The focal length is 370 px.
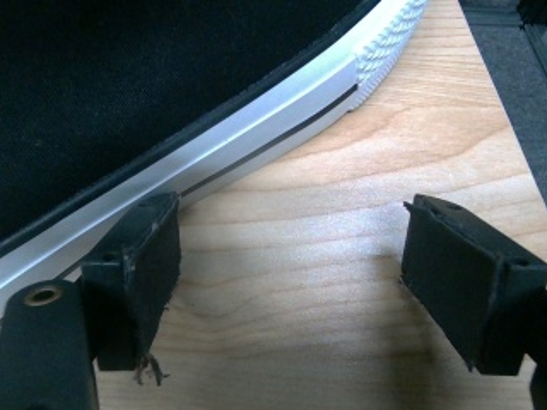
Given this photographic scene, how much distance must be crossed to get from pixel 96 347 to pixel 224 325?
0.038m

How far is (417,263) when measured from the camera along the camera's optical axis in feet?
0.283

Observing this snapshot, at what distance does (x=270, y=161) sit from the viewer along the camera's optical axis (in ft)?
0.403

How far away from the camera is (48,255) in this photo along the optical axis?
0.284ft

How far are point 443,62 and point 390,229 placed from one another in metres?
0.081

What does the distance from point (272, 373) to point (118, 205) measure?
0.183 ft

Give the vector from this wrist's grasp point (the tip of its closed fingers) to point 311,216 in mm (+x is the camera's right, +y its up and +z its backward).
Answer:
(8, 3, -3)

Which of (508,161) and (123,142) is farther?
(508,161)

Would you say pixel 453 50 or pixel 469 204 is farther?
pixel 453 50

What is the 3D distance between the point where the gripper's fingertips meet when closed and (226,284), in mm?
25

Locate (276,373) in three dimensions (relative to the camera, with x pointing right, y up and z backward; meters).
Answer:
(0.001, -0.042, -0.093)

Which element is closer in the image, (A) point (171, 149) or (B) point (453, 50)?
(A) point (171, 149)

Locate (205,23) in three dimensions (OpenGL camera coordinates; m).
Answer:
(-0.015, 0.041, -0.082)

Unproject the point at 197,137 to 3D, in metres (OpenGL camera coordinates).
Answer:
(-0.020, 0.018, -0.097)

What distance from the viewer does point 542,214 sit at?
0.118m

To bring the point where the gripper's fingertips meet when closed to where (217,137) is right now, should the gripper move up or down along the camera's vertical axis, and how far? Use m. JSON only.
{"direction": "up", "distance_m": 0.025}

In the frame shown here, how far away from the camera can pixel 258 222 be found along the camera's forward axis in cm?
11.3

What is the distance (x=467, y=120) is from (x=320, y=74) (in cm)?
6.4

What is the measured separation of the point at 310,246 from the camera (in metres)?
0.110

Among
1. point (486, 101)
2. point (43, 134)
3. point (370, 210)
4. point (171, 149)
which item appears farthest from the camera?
point (486, 101)

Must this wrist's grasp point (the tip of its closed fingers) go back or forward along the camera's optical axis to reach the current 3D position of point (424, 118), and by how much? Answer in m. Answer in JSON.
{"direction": "forward", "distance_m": 0.023}

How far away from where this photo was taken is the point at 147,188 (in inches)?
3.53

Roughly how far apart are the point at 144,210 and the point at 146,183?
12mm

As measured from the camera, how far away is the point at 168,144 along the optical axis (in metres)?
0.094

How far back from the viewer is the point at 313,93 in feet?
0.357

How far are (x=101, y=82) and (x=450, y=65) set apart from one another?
0.133m

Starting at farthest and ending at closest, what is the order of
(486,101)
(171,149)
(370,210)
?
(486,101)
(370,210)
(171,149)
